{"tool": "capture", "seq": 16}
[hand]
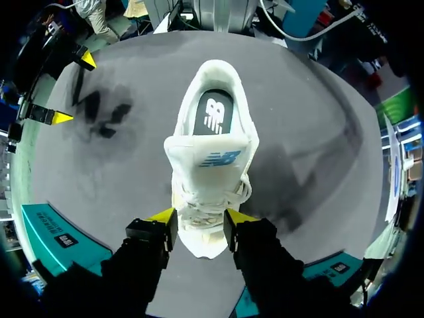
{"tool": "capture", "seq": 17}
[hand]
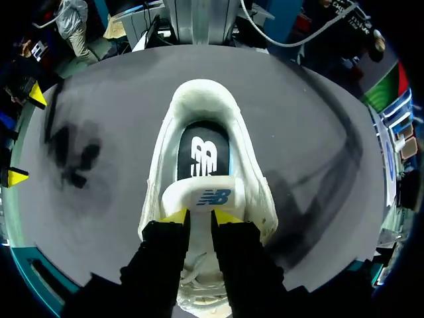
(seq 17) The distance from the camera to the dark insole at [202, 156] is 16.0 cm.
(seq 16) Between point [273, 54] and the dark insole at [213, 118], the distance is 29.5 cm.
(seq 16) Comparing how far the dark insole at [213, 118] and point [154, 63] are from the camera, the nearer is the dark insole at [213, 118].
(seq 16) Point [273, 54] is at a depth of 27.8 cm.
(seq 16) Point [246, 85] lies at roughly 26.4 cm from the camera.
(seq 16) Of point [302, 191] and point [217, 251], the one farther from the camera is point [302, 191].
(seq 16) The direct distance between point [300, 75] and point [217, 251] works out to 44.5 cm.
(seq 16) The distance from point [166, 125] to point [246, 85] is 18.6 cm.
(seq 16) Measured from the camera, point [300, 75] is 27.0 cm away.
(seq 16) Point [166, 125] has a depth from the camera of 25.4 cm.
